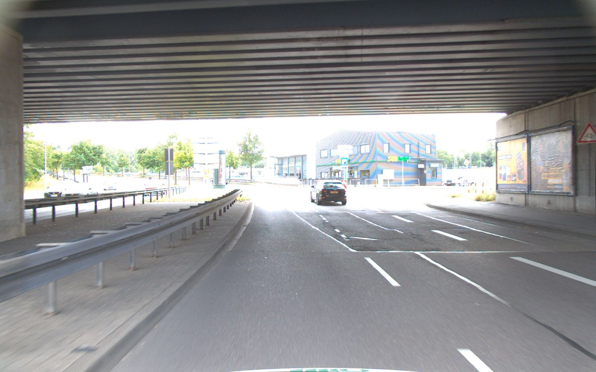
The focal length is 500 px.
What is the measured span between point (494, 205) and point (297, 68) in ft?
47.9

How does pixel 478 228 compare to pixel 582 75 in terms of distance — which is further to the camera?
pixel 582 75

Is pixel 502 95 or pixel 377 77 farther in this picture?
pixel 502 95

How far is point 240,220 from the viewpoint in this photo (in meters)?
17.7

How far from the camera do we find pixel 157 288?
6.61 metres

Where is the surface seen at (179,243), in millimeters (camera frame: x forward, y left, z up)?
(11349, 2792, -1314)

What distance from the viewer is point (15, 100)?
463 inches

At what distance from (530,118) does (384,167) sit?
4401 centimetres

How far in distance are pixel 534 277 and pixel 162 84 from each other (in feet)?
51.9

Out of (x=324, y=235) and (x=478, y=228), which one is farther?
(x=478, y=228)

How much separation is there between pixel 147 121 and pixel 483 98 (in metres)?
19.5

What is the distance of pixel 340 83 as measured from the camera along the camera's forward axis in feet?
66.5

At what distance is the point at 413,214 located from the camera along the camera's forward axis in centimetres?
2321

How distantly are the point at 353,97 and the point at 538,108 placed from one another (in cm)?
910

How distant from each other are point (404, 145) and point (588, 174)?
166 ft

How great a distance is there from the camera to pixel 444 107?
26.8 metres

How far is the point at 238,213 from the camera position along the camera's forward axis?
820 inches

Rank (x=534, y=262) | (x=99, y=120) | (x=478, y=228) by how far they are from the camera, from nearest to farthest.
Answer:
(x=534, y=262), (x=478, y=228), (x=99, y=120)

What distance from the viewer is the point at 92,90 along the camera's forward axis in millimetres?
20599

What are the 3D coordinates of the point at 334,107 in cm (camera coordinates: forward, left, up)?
(2654, -166, 382)

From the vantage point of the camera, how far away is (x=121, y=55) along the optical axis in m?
15.3

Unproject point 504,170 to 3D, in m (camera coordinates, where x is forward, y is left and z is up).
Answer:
(27.75, -11.19, 0.64)

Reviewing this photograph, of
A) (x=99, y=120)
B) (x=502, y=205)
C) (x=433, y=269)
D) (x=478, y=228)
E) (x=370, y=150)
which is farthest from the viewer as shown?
(x=370, y=150)
